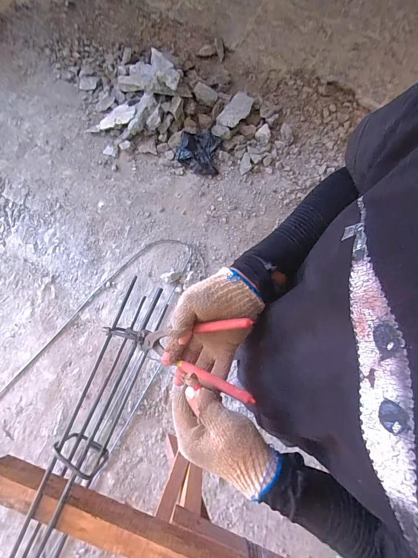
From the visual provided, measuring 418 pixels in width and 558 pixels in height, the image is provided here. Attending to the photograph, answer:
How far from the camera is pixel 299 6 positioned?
2108mm

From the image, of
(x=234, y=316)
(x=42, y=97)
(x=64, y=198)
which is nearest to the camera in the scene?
(x=234, y=316)

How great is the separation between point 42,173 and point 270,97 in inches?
58.94

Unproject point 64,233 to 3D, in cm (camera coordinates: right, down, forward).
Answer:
(-78.2, -24.8, 159.8)

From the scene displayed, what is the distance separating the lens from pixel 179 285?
1527mm

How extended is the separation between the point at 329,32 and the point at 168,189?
5.725 feet

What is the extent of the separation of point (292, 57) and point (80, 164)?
1.58 meters

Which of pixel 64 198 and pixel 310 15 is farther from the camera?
pixel 310 15

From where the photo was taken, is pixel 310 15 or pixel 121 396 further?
pixel 310 15

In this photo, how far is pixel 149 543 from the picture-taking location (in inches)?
17.56

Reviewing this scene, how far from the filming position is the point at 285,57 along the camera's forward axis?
198.3 cm

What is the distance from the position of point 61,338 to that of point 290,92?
203.2cm

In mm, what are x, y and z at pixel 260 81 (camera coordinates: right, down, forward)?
(335, -1294, 1933)

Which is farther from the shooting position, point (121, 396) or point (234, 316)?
point (121, 396)

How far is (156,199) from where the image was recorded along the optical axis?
1668 millimetres

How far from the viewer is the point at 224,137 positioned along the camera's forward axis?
1707 millimetres

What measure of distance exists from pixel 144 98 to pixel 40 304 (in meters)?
1.27

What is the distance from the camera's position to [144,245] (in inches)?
62.37

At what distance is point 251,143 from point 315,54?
35.97 inches

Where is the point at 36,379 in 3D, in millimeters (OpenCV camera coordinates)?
(-824, 478, 1408)

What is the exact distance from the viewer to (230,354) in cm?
39.0

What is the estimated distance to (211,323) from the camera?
36.8cm

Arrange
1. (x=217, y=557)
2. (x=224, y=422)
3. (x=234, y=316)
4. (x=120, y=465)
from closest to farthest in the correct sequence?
(x=224, y=422), (x=234, y=316), (x=217, y=557), (x=120, y=465)
